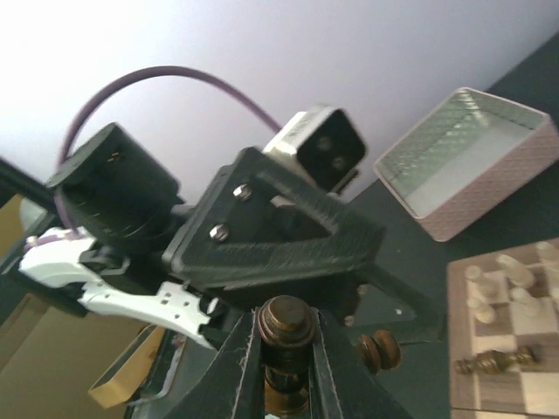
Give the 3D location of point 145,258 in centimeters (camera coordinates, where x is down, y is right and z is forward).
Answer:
(3.7, -10.1, 26.3)

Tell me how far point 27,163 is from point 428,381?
73.4 cm

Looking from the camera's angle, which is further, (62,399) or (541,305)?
(62,399)

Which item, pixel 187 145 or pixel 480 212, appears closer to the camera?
pixel 480 212

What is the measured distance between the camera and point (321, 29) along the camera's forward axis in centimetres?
53.8

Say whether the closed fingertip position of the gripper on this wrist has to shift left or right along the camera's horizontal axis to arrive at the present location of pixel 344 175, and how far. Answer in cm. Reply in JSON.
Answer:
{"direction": "right", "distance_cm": 4.1}

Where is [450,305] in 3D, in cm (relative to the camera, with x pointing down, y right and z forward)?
(9.4, 17.3, 33.6)

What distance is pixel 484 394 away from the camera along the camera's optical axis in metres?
0.27

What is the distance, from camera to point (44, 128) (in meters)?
0.60

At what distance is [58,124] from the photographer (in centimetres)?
60.0

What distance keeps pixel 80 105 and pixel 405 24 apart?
0.56 m

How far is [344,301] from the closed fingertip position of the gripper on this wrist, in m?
0.11

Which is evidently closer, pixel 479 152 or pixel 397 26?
pixel 479 152

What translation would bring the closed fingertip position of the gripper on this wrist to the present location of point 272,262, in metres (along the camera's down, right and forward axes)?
(-0.014, -0.004, 0.034)

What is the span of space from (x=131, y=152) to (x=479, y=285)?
1.014 ft

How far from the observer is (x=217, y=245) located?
5.74 inches

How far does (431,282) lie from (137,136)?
53.3 cm

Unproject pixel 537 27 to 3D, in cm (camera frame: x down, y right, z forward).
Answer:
(-29.5, 42.1, 54.5)

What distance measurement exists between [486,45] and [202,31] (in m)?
0.46

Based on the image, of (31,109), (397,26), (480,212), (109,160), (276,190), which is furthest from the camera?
(31,109)

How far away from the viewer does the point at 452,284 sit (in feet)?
1.14

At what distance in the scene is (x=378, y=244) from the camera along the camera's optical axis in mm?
116

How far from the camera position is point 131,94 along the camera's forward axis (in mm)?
579

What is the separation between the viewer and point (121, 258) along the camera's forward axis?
261mm

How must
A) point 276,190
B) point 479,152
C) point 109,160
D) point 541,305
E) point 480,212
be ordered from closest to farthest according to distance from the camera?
point 276,190, point 109,160, point 541,305, point 480,212, point 479,152

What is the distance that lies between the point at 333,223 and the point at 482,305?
25.0 cm

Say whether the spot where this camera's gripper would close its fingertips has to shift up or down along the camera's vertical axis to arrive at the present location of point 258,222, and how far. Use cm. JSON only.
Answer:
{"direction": "up", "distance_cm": 2.8}
